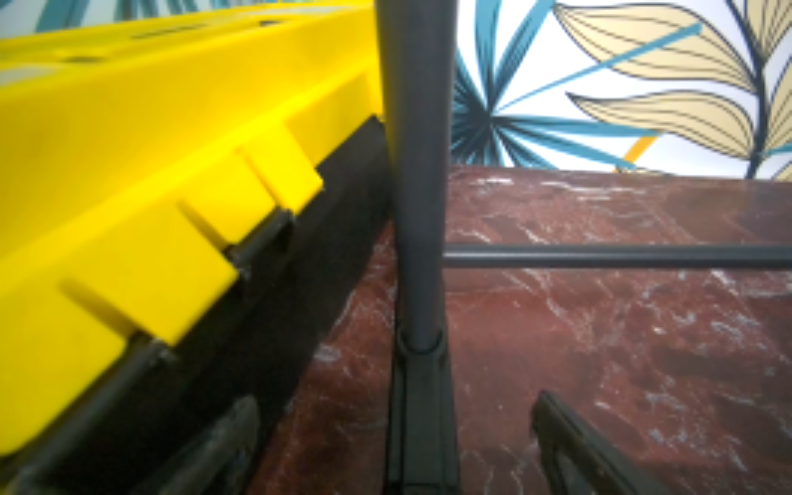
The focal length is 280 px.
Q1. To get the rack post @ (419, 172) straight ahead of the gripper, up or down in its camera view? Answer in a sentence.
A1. For pointing at the rack post @ (419, 172), the required shift in the wrist image is up.

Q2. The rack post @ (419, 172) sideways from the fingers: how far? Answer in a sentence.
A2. To line the gripper up with the rack post @ (419, 172), it needs to move 0.008 meters right.

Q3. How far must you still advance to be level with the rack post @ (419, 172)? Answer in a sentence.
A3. Along the tool axis, the rack post @ (419, 172) sits beyond the tool tip by 0.029 meters.

